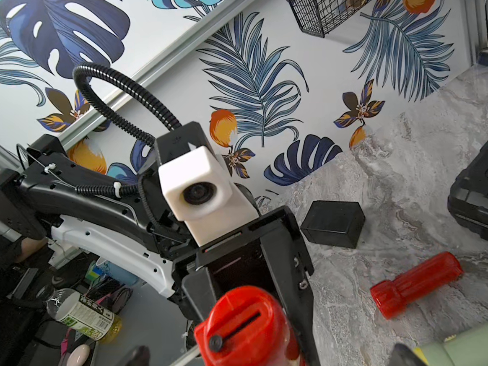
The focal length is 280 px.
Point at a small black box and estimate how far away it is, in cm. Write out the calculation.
Pixel: (334, 219)
Edge pixels: (305, 218), (362, 226)
Span in the image = √((362 - 305)² + (226 - 218)²) = 58 px
Physical span ≈ 11.1 cm
Depth = focal length × physical span / span in the image = 280 × 11.1 / 58 = 53.6 cm
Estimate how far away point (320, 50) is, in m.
0.656
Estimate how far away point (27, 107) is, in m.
0.585
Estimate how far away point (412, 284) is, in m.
0.393
